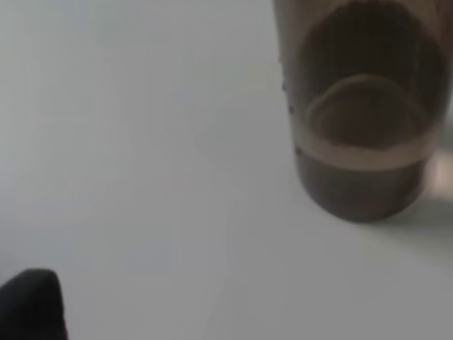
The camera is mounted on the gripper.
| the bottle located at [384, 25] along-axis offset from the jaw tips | 0.097m |
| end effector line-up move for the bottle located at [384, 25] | right 0.017m / up 0.016m |
